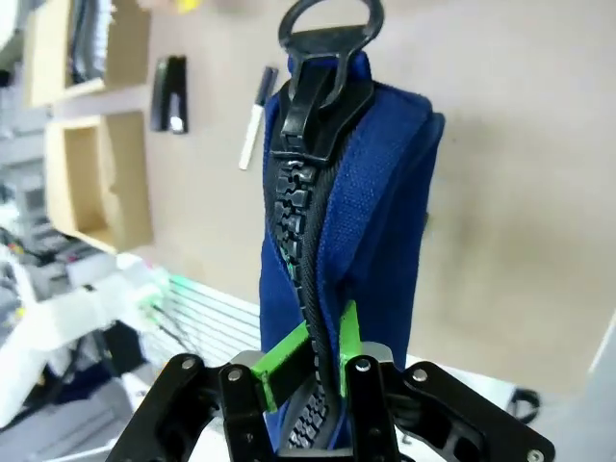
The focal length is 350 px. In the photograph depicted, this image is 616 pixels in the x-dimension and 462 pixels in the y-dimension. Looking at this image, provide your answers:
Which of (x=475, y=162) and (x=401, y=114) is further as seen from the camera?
(x=475, y=162)

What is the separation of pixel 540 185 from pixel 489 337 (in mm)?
176

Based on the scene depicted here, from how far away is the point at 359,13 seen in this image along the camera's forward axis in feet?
1.05

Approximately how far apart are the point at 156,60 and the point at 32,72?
38.9cm

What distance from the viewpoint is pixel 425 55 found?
0.30 meters

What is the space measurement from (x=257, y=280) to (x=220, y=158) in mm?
182

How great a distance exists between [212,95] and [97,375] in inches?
112.44

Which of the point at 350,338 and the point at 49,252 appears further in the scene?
the point at 49,252

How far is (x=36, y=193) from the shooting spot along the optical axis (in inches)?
72.93

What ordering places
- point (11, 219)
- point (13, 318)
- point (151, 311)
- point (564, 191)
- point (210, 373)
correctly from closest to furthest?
point (210, 373), point (564, 191), point (151, 311), point (11, 219), point (13, 318)

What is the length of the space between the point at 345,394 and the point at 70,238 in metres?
2.67

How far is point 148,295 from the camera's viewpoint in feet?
2.82

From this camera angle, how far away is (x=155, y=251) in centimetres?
62.3

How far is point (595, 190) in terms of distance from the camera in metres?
0.25

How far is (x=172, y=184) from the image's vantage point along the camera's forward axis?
0.54m

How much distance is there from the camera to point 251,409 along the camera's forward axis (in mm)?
87

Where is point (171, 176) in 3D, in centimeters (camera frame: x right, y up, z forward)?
(-22.2, 10.2, 53.8)

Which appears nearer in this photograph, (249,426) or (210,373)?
(249,426)

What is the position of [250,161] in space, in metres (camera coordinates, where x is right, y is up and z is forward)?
(-0.075, 0.102, 0.449)

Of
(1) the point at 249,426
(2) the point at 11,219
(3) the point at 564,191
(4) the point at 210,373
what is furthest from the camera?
(2) the point at 11,219

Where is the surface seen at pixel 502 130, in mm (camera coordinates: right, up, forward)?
(184, 103, 288)

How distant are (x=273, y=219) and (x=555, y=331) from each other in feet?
1.15

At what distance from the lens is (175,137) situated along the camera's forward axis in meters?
0.51
